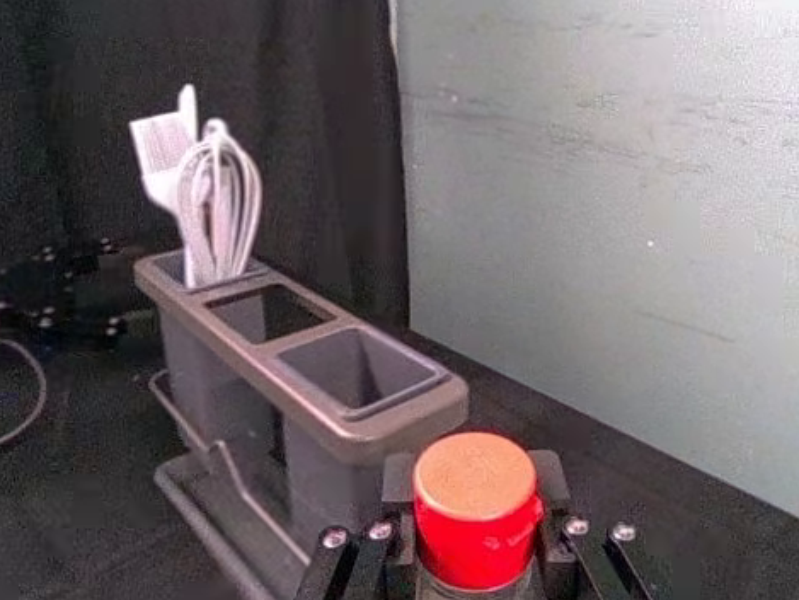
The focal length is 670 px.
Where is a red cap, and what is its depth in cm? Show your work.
Position in the image: (498, 476)
Edges: (478, 433), (478, 588)
Size in pixels = 588 - 433 = 155 px
True size ≈ 3.1 cm
Depth = focal length × true size / size in pixels = 670 × 3.1 / 155 = 13.4 cm
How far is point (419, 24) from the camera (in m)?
0.977
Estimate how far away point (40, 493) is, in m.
0.443
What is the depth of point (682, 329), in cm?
79.1
